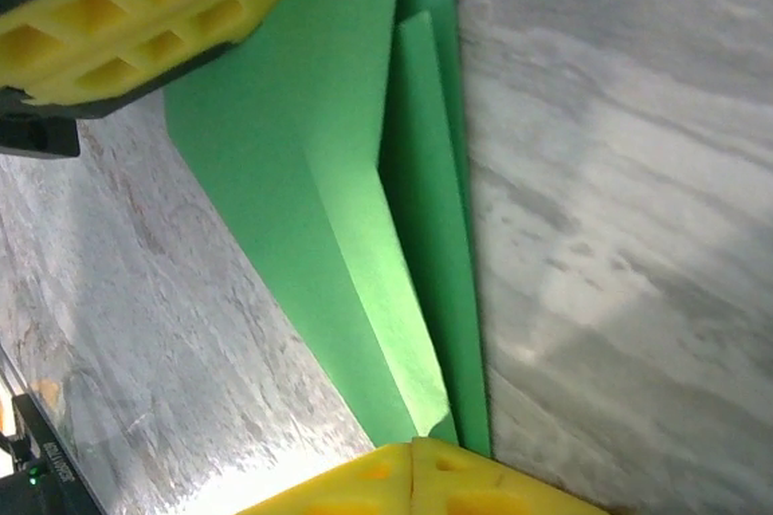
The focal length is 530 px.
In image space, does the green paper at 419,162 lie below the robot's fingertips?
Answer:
No.
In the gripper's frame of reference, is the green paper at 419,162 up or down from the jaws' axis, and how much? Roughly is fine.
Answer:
2 inches up.
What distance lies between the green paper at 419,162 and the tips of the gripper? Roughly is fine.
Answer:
2 inches.
